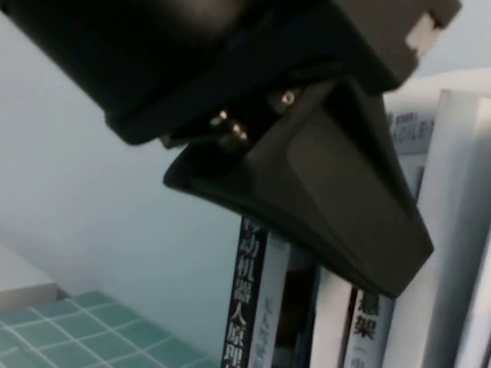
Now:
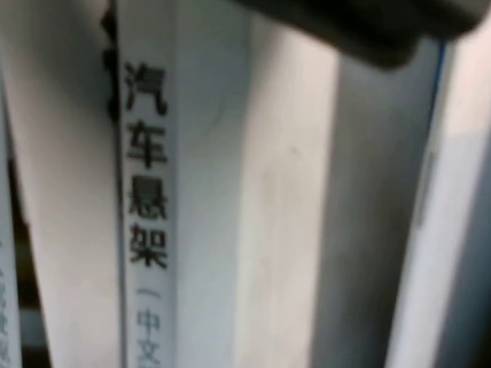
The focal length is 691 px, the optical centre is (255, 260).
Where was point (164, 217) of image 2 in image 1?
[377, 315]
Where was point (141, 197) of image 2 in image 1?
[366, 303]
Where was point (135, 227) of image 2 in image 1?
[360, 317]
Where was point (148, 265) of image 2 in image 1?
[363, 336]
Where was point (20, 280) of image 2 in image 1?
[279, 331]
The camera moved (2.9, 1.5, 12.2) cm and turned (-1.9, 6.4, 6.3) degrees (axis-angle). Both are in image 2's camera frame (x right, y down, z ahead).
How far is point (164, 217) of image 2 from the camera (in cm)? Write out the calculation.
Match in image 1: (377, 315)
Lens distortion: small
Without the rotation = (377, 315) rotated by (1.9, -6.4, -6.3) degrees = (303, 282)
Disparity in x = 303 - 164 = 139 px
Pixels from centre = 303 - 255 = 48 px
Depth = (focal length · move right - pixels from centre · move ahead) / disparity = (691 · 2.9 - 48 · 12.2) / 139 = (2003.9 - 585.6) / 139 = 1418.3 / 139 = 10.2 cm
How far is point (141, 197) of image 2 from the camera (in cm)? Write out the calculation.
Match in image 1: (366, 303)
Lens distortion: small
Without the rotation = (366, 303) rotated by (1.9, -6.4, -6.3) degrees = (291, 272)
Disparity in x = 291 - 141 = 150 px
Pixels from centre = 291 - 255 = 36 px
Depth = (focal length · move right - pixels from centre · move ahead) / disparity = (691 · 2.9 - 36 · 12.2) / 150 = (2003.9 - 439.2) / 150 = 1564.7 / 150 = 10.4 cm
